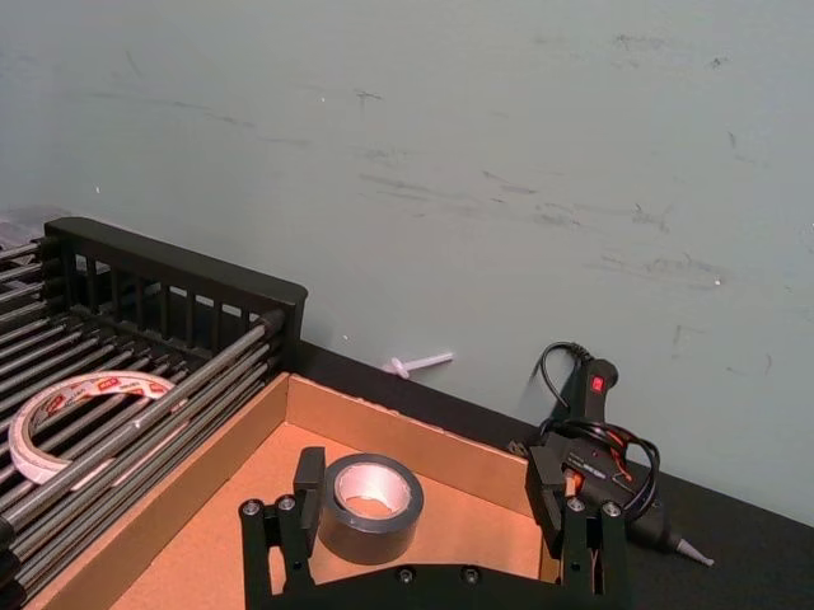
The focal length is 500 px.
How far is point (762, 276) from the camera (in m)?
0.328
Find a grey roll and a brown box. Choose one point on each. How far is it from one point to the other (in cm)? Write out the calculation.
Grey roll: at (369, 540), depth ≈ 25.9 cm
Brown box: at (171, 553), depth ≈ 25.2 cm
Difference across the image ≈ 10.0 cm
Depth difference = 25.9 - 25.2 = 0.7 cm
Distance = √(difference across the image² + depth difference²) = √(10.0² + 0.7²) = 10.0 cm
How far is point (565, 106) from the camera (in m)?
0.332
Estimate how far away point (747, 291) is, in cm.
33.4
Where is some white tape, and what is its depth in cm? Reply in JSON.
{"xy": [38, 464], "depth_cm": 25.6}
